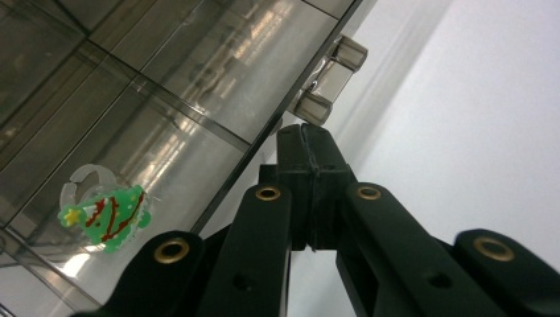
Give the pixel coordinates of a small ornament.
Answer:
(106, 214)

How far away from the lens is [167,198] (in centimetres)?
14.1

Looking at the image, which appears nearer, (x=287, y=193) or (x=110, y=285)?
(x=287, y=193)

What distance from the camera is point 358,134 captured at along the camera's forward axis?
0.494 feet

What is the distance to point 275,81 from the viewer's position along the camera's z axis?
0.16 metres

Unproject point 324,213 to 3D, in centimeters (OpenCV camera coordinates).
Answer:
(1.3, 1.6, 8.4)

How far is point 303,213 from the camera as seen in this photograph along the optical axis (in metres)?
0.08

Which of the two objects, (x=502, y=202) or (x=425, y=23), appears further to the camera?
(x=425, y=23)

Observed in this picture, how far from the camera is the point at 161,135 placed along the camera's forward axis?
152 millimetres

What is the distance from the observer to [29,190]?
0.472 ft

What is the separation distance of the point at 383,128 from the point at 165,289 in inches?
5.17

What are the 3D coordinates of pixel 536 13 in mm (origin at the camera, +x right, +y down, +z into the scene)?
(151, -85, 168)

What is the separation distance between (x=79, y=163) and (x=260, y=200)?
12.4cm

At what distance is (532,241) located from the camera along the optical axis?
13.6cm

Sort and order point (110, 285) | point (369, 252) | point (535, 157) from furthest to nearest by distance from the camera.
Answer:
point (535, 157) → point (110, 285) → point (369, 252)

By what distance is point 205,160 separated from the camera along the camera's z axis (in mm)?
149

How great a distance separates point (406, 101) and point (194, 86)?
11.7cm

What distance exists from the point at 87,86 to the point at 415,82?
0.605 feet
